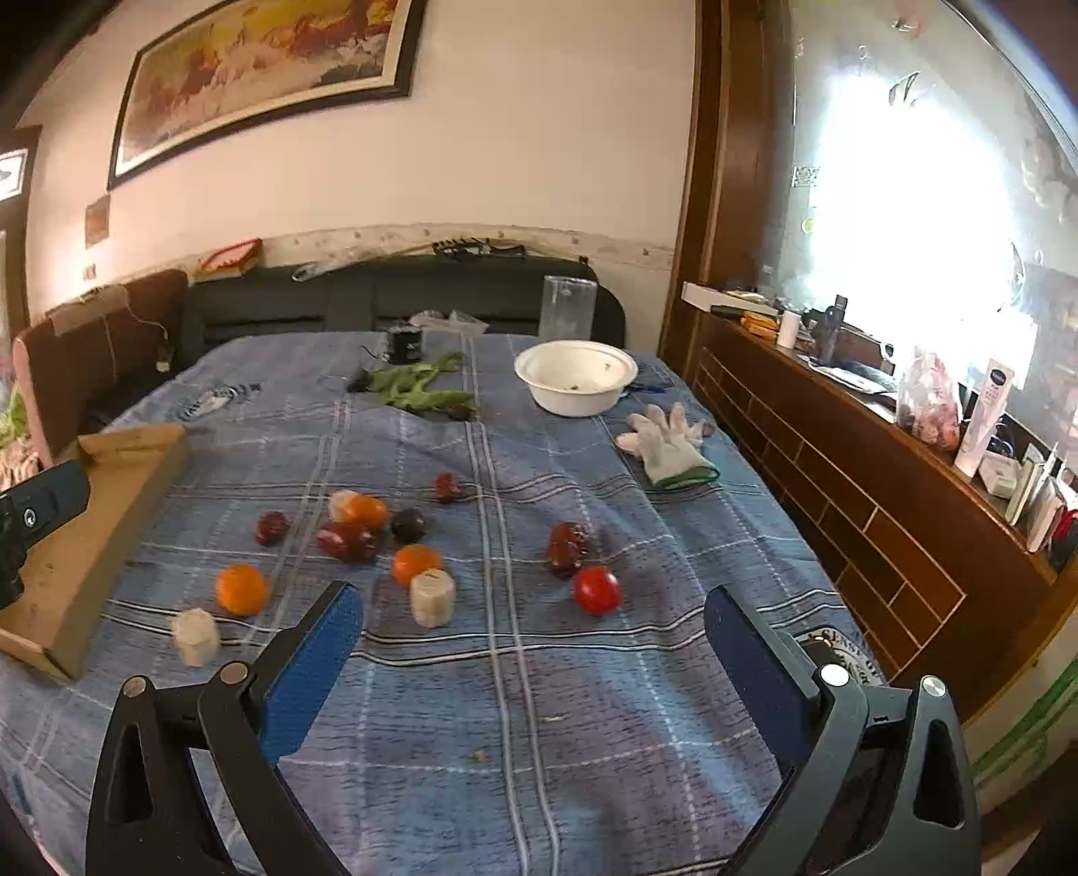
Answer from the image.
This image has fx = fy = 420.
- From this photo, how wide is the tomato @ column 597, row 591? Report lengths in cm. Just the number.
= 2.8
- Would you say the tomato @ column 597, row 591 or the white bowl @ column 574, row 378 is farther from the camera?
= white bowl
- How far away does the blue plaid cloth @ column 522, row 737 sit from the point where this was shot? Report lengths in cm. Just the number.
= 17.3
